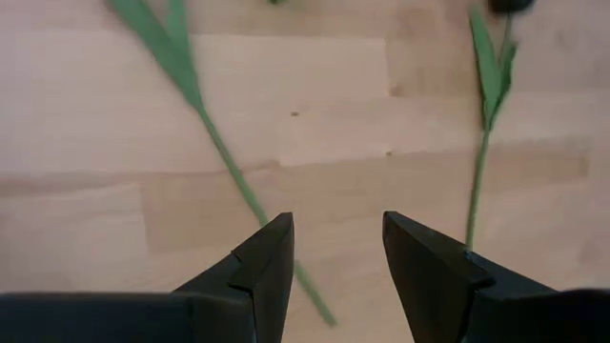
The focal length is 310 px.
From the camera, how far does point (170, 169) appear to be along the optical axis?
0.20 m

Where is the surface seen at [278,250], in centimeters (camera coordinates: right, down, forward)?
(-0.8, 2.0, 8.2)

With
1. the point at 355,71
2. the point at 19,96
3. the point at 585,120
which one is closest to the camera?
the point at 19,96

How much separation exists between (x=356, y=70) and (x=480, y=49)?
133 mm

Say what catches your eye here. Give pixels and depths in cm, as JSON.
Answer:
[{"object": "green stem", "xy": [234, 173], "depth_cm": 21.3}]

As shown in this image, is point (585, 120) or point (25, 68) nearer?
point (25, 68)

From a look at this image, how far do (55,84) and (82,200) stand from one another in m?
0.07

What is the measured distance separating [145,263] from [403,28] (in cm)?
26.4

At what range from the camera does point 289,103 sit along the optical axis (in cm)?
22.5

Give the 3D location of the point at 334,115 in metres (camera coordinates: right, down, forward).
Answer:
(0.020, -0.045, 0.238)

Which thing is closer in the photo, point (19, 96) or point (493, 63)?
point (19, 96)

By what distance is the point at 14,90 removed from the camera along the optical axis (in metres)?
0.17

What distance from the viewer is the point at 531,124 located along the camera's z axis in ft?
1.05

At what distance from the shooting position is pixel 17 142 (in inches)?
6.70

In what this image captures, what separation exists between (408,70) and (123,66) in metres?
0.21

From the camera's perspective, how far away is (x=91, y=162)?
18.3 cm

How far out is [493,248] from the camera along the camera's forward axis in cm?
30.6

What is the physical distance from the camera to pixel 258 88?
0.22m
